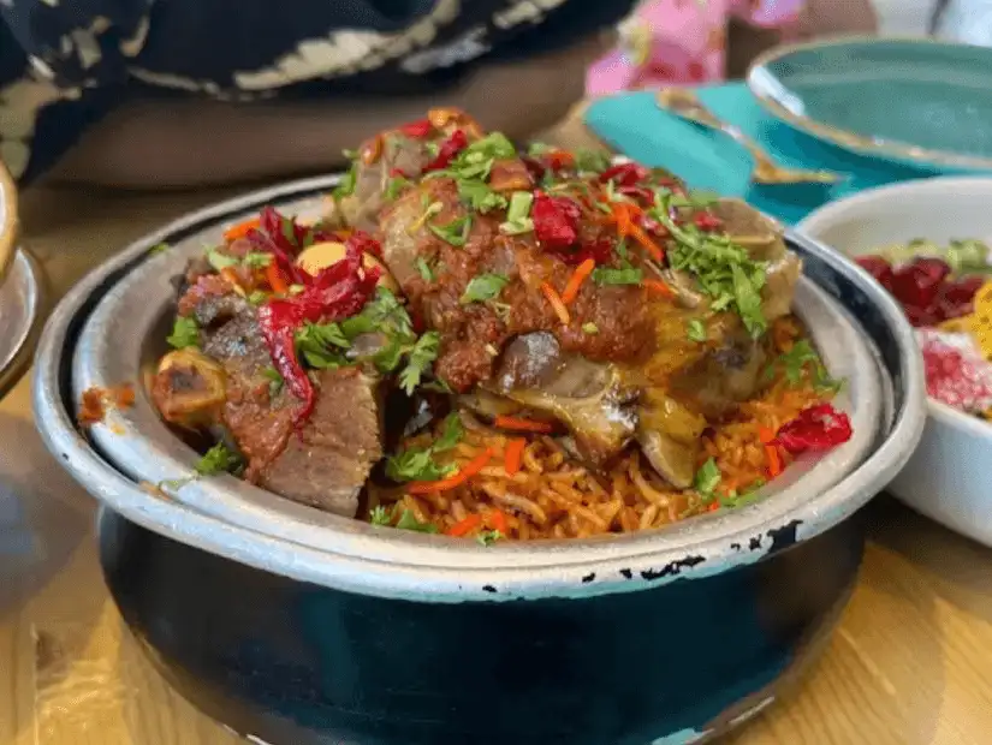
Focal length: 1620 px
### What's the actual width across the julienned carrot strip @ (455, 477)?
about 0.003 meters

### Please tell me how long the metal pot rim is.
about 0.195 meters

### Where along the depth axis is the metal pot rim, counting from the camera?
about 0.377 meters

